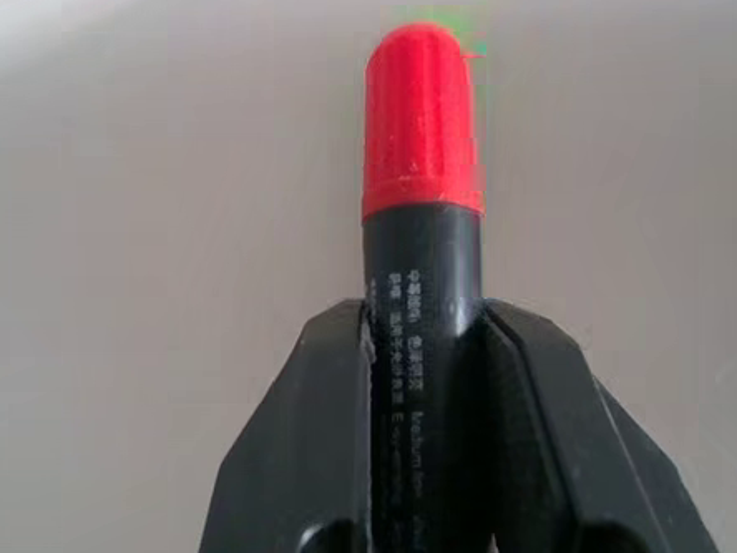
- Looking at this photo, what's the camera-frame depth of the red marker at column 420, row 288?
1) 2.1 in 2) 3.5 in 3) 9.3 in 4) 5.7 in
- 2
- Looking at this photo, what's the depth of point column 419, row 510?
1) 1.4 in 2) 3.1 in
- 2
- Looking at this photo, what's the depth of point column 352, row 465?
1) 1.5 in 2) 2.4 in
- 2
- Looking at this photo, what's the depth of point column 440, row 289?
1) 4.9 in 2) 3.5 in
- 2
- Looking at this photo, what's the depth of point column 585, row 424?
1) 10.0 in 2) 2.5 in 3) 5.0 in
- 2
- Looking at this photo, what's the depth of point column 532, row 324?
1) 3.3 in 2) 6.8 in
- 1
